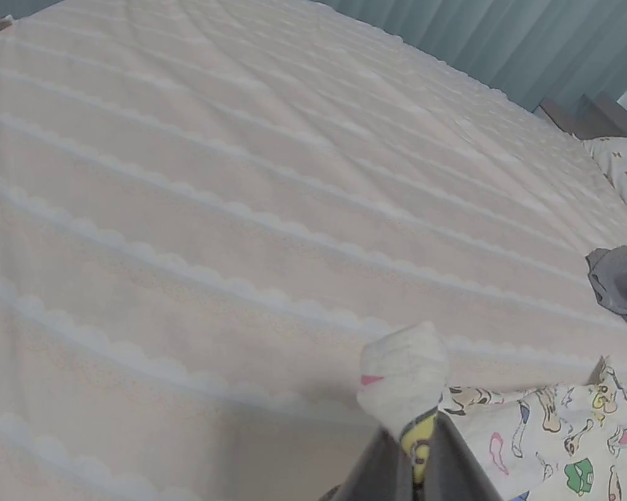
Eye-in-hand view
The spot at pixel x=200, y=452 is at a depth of 18.6 cm.
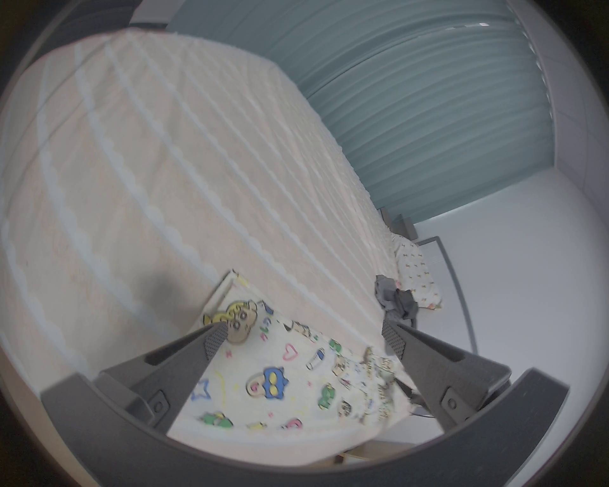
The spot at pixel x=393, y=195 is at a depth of 152.5 cm.
